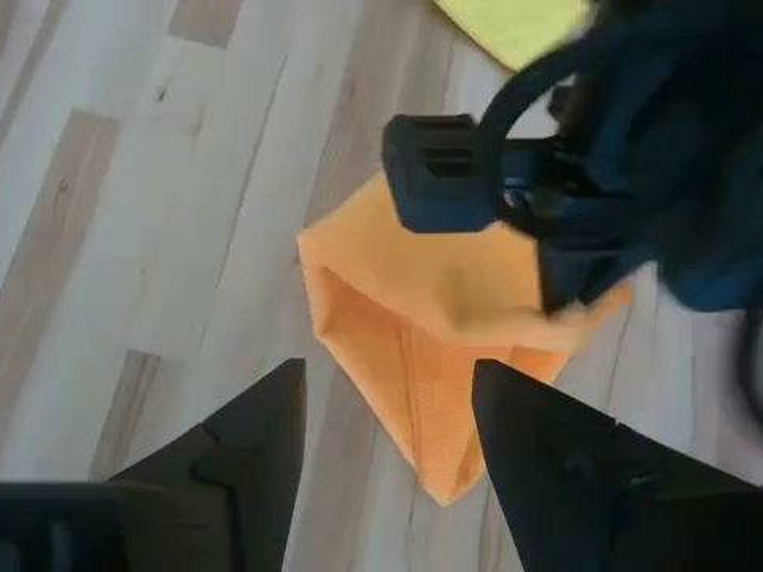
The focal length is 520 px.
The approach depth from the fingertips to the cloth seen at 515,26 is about 35.1 cm.
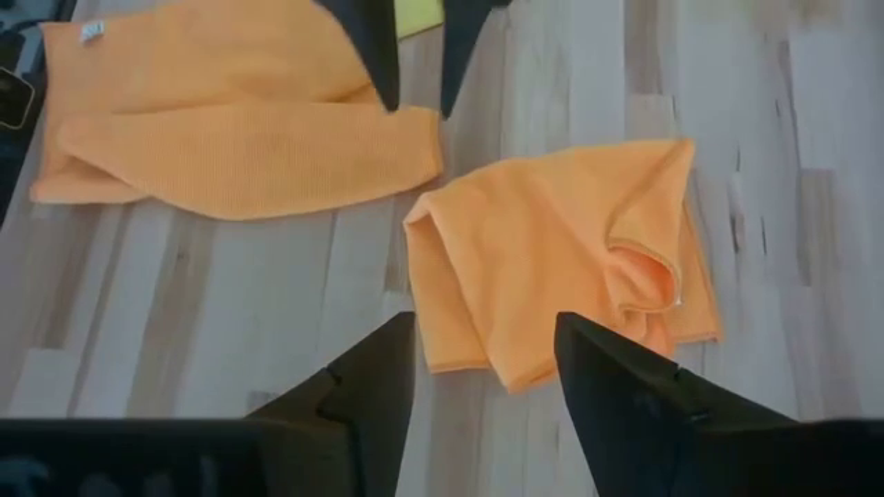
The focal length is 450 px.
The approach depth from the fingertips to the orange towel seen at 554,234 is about 21.1 cm.
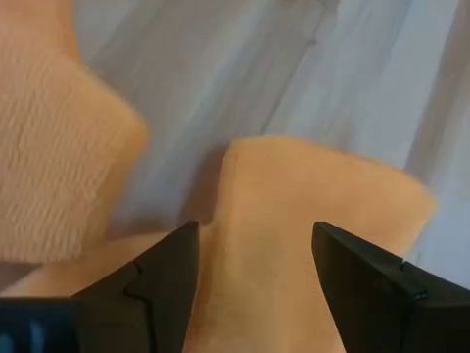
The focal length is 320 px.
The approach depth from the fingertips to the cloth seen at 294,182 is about 3.4 cm.
